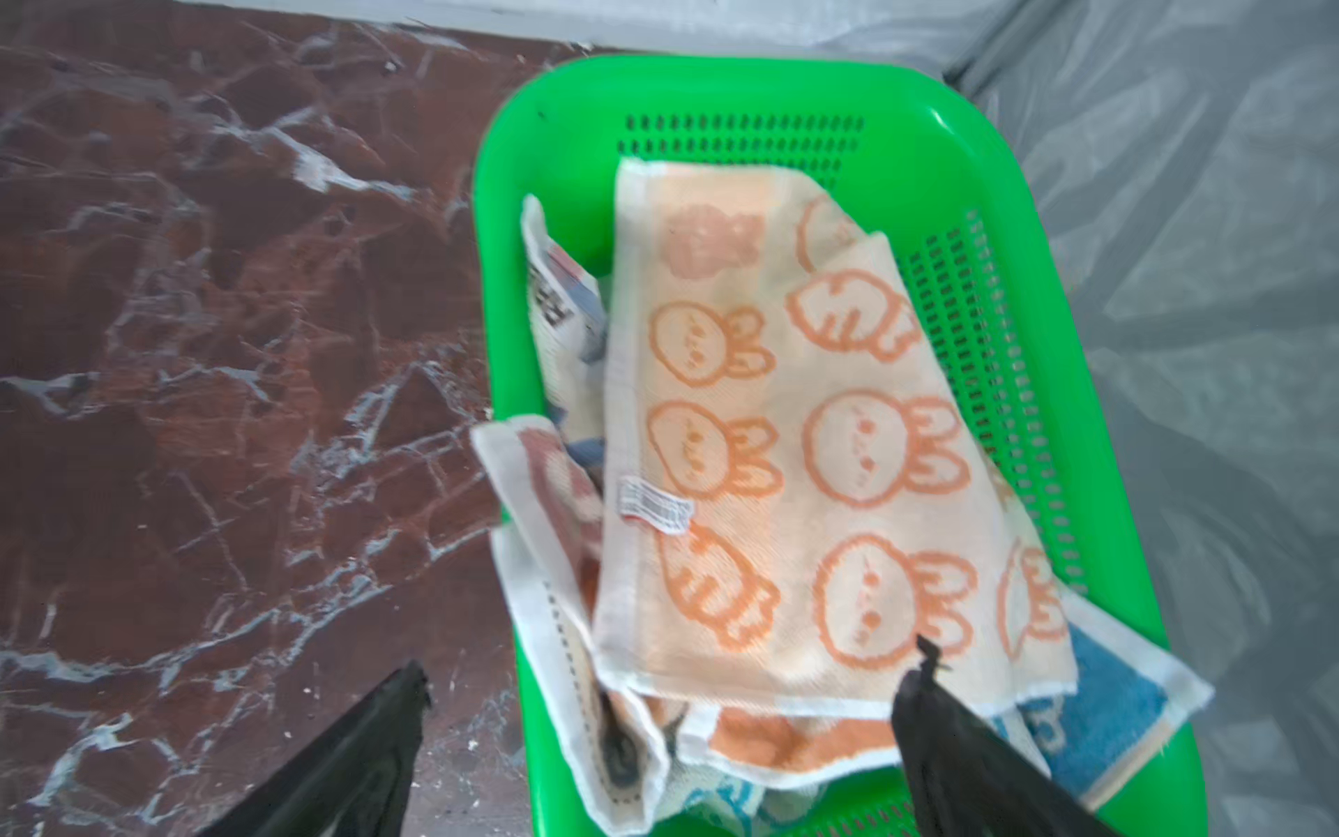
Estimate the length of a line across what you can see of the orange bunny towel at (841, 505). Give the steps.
Real size ~ 20.3 cm
Opposite edges: (832, 715), (854, 224)
Apparent size = sqrt((854 - 832)**2 + (715 - 224)**2) = 491 px
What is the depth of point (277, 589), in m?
0.23
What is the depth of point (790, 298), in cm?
22.6
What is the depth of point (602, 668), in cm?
15.7
